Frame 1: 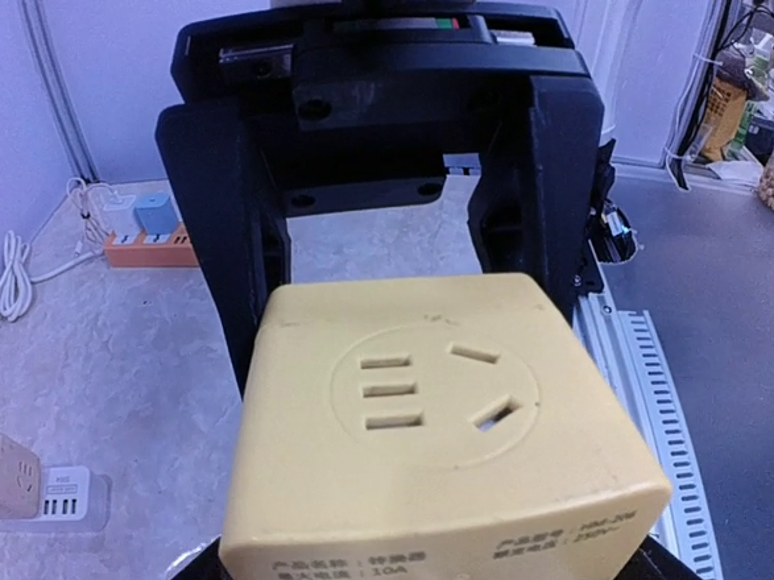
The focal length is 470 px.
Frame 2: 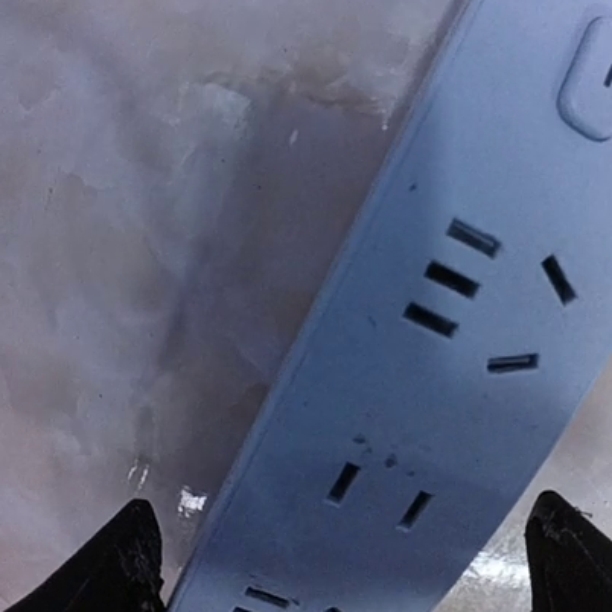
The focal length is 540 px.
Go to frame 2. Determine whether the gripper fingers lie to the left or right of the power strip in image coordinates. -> left
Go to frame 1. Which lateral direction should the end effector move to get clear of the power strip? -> right
